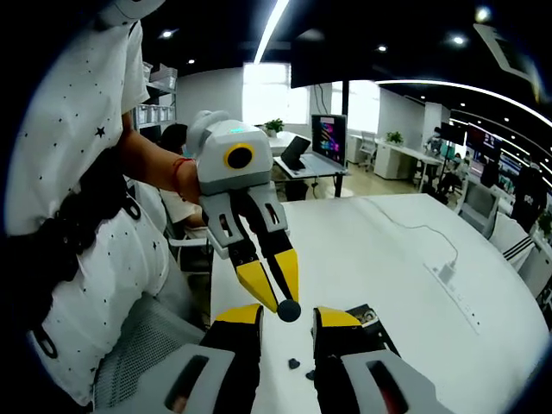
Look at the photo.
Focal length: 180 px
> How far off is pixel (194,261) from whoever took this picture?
0.914 metres
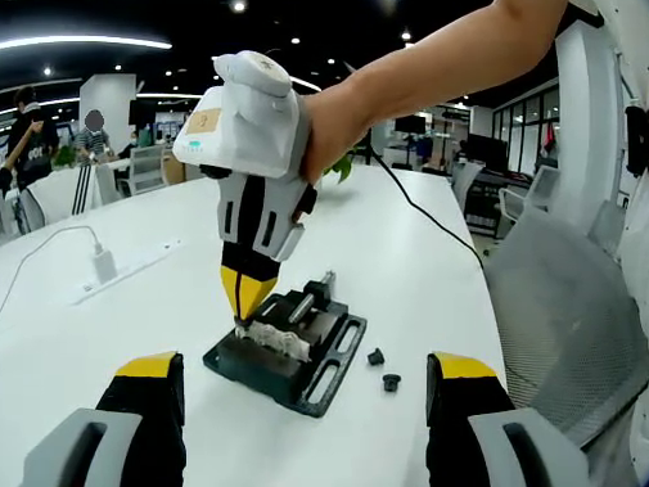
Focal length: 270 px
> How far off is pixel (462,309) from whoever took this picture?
0.365 metres
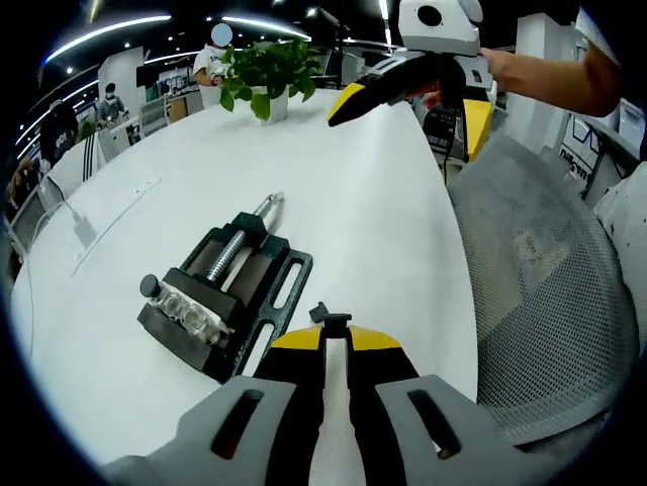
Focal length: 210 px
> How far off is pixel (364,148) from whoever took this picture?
0.476 metres
